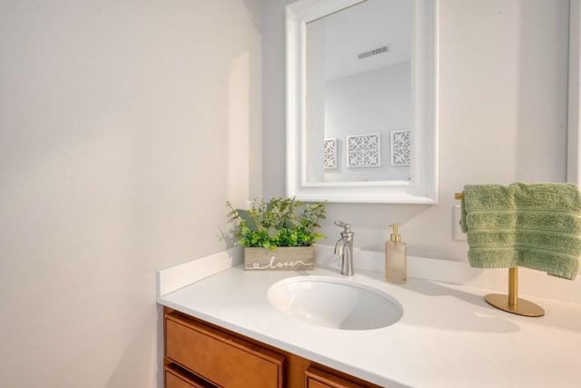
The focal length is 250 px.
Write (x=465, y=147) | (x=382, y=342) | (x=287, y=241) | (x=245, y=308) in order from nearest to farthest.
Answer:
(x=382, y=342)
(x=245, y=308)
(x=465, y=147)
(x=287, y=241)

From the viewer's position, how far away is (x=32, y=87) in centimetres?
52

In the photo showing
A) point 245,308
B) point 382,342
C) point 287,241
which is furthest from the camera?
point 287,241

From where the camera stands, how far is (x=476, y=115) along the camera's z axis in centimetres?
77

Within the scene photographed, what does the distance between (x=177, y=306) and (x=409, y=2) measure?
1252 mm

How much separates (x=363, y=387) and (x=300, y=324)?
177mm

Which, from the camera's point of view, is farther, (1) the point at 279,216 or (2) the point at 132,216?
(1) the point at 279,216

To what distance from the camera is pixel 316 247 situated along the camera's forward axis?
1053 millimetres

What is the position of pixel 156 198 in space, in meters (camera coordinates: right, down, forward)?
(-0.41, 0.01, 0.76)

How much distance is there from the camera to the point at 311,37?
3.55 ft

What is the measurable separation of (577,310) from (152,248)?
1.16 metres

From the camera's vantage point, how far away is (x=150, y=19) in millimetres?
738

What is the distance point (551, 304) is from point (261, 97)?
1247mm

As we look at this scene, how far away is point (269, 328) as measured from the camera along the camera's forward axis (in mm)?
568

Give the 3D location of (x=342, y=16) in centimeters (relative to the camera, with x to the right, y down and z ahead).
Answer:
(21, -71, 100)

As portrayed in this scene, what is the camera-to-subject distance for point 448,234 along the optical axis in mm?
818

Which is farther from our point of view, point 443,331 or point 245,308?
point 245,308

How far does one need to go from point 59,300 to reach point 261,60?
1149mm

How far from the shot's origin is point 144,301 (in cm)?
73

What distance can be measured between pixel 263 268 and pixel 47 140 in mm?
728

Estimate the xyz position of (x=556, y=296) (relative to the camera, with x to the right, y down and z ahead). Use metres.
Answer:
(0.73, 0.28, 0.68)

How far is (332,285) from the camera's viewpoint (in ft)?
2.82

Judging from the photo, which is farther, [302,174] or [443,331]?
[302,174]
